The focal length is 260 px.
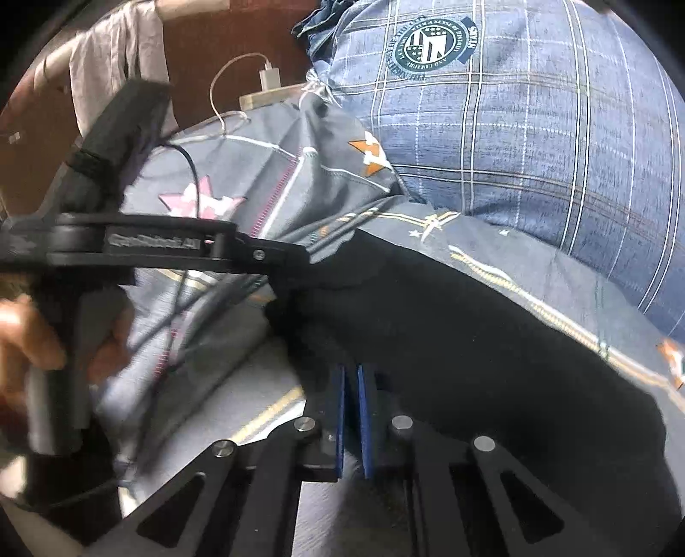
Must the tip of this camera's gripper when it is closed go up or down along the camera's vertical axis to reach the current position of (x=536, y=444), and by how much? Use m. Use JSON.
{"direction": "down", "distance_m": 0.032}

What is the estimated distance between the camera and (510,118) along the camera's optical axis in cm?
22.5

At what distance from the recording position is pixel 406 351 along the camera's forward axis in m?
0.14

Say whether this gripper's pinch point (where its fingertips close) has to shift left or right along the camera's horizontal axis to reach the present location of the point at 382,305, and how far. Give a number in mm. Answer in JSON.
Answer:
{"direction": "right", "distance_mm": 23}

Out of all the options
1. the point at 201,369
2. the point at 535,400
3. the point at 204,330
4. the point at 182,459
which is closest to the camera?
the point at 535,400

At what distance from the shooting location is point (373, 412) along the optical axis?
0.271 feet

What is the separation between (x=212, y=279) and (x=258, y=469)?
0.719ft

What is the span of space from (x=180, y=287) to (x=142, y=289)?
47 mm

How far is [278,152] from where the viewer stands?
30.4 centimetres

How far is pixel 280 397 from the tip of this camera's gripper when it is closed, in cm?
5.6

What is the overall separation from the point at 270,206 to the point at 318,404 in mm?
256

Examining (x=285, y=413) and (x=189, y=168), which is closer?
(x=285, y=413)

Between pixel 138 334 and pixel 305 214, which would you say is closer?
pixel 138 334

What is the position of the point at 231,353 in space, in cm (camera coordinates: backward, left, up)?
(-18.4, 8.6, -3.9)

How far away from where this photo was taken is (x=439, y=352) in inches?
5.42

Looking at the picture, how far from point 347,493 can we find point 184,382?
0.466ft

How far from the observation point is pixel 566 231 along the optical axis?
0.24m

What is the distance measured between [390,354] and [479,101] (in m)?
0.35

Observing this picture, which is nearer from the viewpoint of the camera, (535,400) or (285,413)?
(535,400)

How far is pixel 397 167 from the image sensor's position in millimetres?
374

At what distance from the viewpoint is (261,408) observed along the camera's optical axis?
5.99 inches

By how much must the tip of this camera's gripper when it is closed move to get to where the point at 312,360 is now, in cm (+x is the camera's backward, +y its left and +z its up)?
(-3.3, 2.1, 0.0)

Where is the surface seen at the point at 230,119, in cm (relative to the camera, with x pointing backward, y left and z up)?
(-32.6, 18.9, 30.1)

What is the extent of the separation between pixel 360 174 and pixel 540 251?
10.71 inches

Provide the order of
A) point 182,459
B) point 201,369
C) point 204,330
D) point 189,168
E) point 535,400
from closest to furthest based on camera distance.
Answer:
point 535,400 < point 182,459 < point 201,369 < point 204,330 < point 189,168

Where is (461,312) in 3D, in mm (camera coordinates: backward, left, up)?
(-154, -73, -6)

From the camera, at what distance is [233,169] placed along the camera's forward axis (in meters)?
0.27
